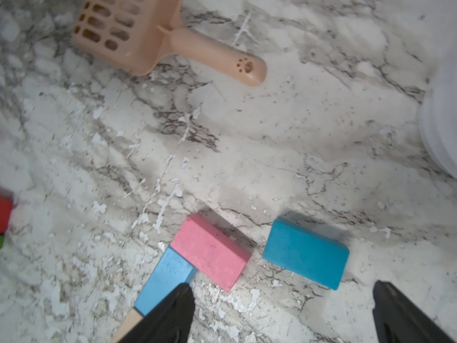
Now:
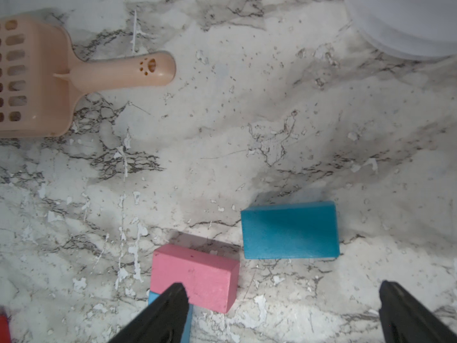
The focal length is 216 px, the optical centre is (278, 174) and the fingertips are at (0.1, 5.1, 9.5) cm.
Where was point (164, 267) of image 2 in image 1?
[190, 232]
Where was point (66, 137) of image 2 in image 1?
[141, 79]
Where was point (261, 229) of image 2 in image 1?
[285, 241]
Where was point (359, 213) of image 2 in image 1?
[362, 263]
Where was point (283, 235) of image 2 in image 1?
[301, 254]
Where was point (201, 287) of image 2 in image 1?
[216, 263]
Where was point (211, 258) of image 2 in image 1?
[231, 243]
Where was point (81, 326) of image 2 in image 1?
[85, 244]
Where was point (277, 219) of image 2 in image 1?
[301, 240]
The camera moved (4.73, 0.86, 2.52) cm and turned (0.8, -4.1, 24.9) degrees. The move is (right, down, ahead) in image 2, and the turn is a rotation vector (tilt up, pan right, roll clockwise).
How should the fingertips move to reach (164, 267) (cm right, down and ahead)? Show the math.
Same point in image 1: (190, 232)
Lens distortion: small
Corrected for the turn = (190, 232) rotated by (-0.8, 4.1, -24.9) degrees = (239, 262)
Shift in x = 239 - 164 = 75 px
Pixels from centre = 239 - 278 = -39 px
Depth = (focal length × move right - pixels from centre × move ahead) / shift = (216 × 4.73 - (-39) × 2.52) / 75 = (1021.68 - (-98.28)) / 75 = 1119.96 / 75 = 14.9 cm
Right of the camera ≈ -7.9 cm
Down from the camera ≈ 6.0 cm
From the fingertips = (right, down, depth) - fingertips = (-7.9, 6.0, 14.9) - (0.1, 5.1, 9.5) = (-8.0, 0.9, 5.4) cm
Between the fingers? no
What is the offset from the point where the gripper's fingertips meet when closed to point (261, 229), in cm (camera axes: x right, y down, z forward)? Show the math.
Same point in image 1: (285, 241)
Lens distortion: small
Corrected for the turn = (285, 241) rotated by (-0.8, 4.1, -24.9) degrees = (329, 232)
Shift in x = 329 - 261 = 68 px
Pixels from centre = 329 - 278 = 51 px
Depth = (focal length × move right - pixels from centre × move ahead) / shift = (216 × 4.73 - 51 × 2.52) / 68 = (1021.68 - 128.52) / 68 = 893.16 / 68 = 13.1 cm
Right of the camera ≈ -1.0 cm
Down from the camera ≈ 3.1 cm
From the fingertips = (right, down, depth) - fingertips = (-1.0, 3.1, 13.1) - (0.1, 5.1, 9.5) = (-1.1, -2.0, 3.6) cm
Between the fingers? no
